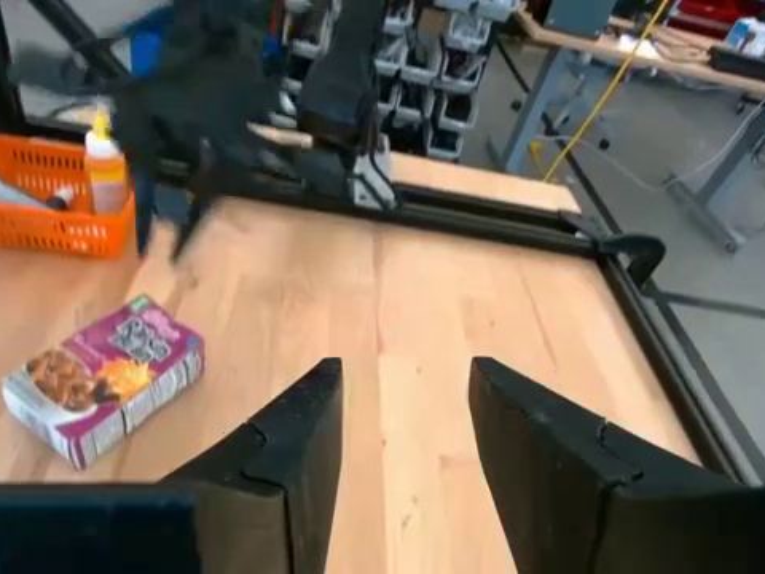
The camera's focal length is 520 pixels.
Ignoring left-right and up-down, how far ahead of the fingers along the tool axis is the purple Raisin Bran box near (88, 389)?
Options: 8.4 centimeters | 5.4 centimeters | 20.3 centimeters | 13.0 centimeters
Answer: 20.3 centimeters
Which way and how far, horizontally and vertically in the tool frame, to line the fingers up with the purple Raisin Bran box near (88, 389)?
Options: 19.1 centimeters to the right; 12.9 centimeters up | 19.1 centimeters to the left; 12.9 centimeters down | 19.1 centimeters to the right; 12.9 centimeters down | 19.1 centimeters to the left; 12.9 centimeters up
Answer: 19.1 centimeters to the left; 12.9 centimeters down
